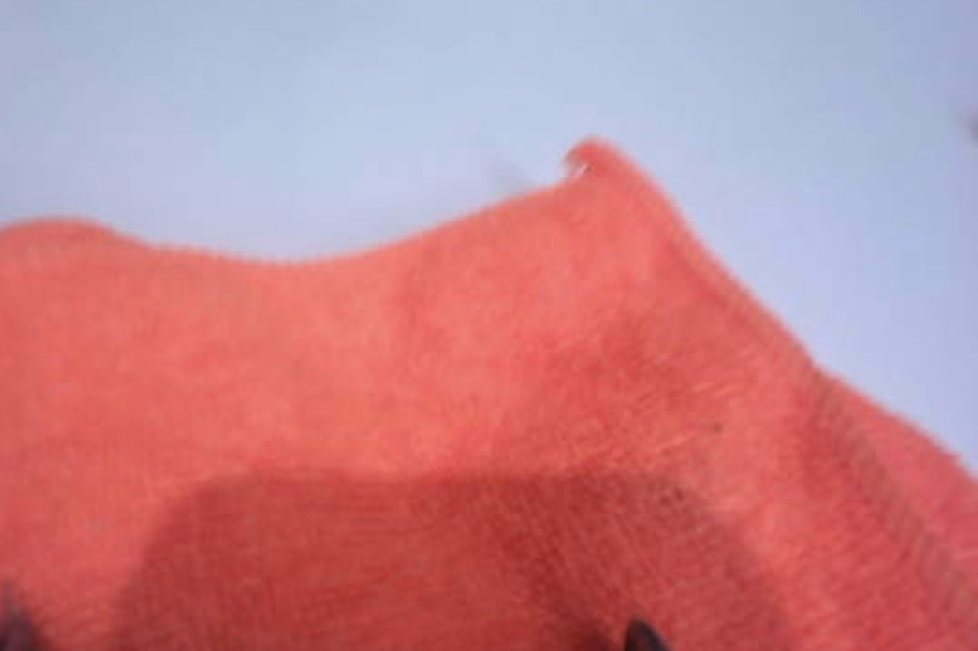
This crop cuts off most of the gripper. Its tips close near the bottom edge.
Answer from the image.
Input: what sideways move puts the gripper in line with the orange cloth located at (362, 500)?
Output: Right by 0.1 in
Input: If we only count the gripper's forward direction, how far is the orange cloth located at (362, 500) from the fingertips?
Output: Approximately 1.1 in
